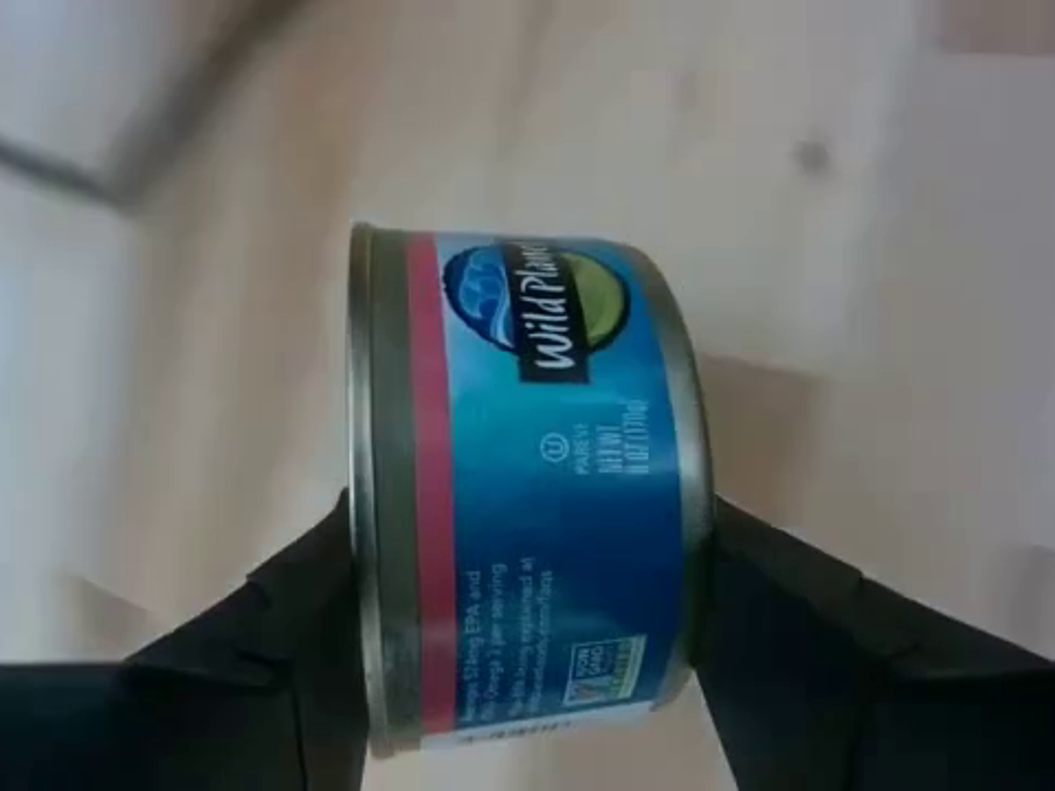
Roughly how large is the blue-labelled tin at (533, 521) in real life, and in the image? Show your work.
Actual size ≈ 6.7 cm
Edges: (512, 237), (549, 728)
Size in the image = sqrt((549 - 512)^2 + (728 - 237)^2) = 492 px
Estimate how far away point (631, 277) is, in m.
0.098
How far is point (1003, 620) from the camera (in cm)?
14.7
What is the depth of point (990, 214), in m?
0.149
